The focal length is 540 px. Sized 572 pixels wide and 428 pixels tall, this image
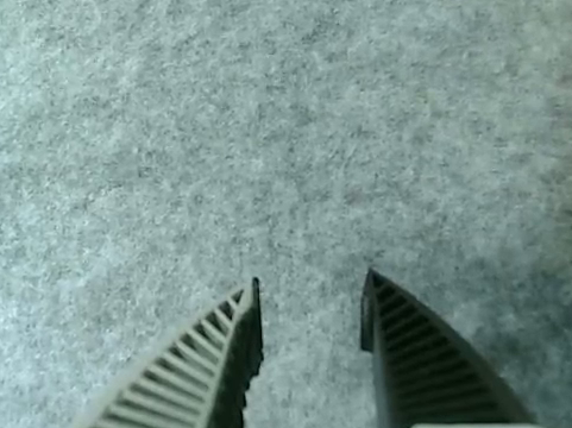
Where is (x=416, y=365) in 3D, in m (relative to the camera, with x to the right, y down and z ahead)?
(0.022, 0.026, 0.091)

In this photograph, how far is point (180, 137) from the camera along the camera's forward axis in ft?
0.64

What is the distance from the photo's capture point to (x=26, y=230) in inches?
8.27

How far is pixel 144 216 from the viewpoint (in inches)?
7.50

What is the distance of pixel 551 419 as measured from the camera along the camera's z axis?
12.8cm

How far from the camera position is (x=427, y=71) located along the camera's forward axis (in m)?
0.16

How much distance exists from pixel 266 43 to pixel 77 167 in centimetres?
8.5

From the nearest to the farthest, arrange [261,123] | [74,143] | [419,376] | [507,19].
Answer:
1. [419,376]
2. [507,19]
3. [261,123]
4. [74,143]

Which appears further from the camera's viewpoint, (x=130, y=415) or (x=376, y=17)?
(x=376, y=17)

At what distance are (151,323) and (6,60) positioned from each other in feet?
0.47

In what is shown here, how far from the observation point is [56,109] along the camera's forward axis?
0.22 m

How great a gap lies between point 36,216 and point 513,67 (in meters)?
0.18

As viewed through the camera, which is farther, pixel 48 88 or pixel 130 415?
pixel 48 88

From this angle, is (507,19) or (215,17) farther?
(215,17)

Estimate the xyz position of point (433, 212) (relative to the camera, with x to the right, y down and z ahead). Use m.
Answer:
(0.042, 0.000, 0.152)

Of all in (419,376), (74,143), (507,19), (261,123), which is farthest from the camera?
(74,143)

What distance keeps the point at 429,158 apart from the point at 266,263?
59 millimetres

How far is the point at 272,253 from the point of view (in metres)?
0.17

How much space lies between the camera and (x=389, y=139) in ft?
0.53

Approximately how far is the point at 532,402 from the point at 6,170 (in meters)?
0.20

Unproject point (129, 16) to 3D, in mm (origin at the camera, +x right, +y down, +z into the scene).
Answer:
(-62, -79, 219)

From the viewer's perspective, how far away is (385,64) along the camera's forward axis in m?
0.17

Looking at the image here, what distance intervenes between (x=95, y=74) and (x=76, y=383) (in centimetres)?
11.6
